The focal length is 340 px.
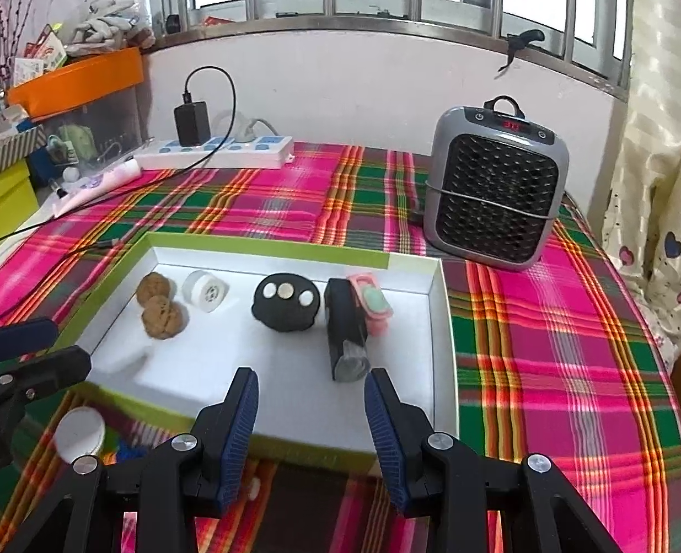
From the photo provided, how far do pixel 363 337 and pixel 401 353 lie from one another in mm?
36

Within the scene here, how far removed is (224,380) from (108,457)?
87 mm

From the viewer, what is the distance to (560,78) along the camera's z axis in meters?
0.42

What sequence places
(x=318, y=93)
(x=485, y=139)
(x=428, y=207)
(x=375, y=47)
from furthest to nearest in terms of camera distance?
(x=318, y=93) > (x=375, y=47) > (x=428, y=207) > (x=485, y=139)

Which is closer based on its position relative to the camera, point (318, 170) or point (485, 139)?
point (485, 139)

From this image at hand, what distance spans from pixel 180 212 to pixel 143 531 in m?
0.36

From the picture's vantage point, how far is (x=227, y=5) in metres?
0.51

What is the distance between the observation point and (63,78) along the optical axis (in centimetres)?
33.0

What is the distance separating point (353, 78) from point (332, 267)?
412 millimetres

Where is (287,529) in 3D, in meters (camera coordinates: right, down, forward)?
(-0.023, 0.122, 0.129)

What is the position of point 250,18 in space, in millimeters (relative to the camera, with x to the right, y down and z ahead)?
(-144, -459, 455)

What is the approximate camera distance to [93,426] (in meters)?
0.13

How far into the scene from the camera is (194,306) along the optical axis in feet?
0.76

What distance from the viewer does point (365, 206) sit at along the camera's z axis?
14.45 inches

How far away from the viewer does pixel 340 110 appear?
0.54 m

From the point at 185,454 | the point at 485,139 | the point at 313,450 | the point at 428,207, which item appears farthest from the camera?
the point at 428,207

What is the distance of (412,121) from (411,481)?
0.57 m

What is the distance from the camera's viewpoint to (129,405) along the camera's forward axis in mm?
146

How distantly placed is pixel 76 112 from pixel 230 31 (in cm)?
30.4

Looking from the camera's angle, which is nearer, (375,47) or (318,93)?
(375,47)

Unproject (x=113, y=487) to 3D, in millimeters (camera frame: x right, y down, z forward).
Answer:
(-53, 50, 56)

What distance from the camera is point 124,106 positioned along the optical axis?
0.49 m

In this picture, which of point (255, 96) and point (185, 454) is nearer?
point (185, 454)
